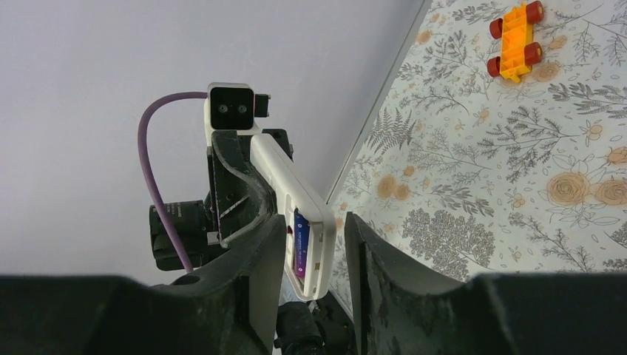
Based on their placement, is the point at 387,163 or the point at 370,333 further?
the point at 387,163

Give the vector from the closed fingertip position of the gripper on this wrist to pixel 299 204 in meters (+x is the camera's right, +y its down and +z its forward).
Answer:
(-0.007, -0.007, 0.009)

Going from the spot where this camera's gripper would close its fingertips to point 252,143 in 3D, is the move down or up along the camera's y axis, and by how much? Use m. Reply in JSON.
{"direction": "up", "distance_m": 0.047}

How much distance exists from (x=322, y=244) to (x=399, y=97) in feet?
1.770

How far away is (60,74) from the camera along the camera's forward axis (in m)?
0.501

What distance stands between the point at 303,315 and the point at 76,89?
1.702 ft

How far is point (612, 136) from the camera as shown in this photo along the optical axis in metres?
0.338

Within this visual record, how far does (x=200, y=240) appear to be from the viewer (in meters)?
0.321

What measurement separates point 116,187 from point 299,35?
1.510 ft

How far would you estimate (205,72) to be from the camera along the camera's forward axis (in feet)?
1.938

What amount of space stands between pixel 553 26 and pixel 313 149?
0.480m

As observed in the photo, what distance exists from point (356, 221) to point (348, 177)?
0.561 meters

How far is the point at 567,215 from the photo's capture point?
1.152 ft

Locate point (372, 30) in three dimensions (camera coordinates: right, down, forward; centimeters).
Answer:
(12.3, -33.2, 70.2)

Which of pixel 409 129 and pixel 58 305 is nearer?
pixel 58 305

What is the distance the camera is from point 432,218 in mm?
491

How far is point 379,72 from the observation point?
748 mm

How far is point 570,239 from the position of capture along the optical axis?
0.343 m

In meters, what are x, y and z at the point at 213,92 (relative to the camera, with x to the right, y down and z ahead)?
(-0.094, -0.081, 0.290)

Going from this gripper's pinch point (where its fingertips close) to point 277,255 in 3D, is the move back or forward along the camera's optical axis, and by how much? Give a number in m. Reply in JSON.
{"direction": "back", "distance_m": 0.021}

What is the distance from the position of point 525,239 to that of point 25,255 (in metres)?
0.812

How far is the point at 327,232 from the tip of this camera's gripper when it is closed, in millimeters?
8

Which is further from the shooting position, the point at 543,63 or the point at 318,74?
the point at 318,74

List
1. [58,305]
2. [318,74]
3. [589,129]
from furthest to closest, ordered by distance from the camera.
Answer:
[318,74], [589,129], [58,305]

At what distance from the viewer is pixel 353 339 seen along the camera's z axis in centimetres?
53.4

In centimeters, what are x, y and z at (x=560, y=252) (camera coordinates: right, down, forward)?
(26.8, 7.8, 34.7)

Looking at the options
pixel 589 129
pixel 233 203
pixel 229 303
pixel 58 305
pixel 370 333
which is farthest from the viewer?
pixel 589 129
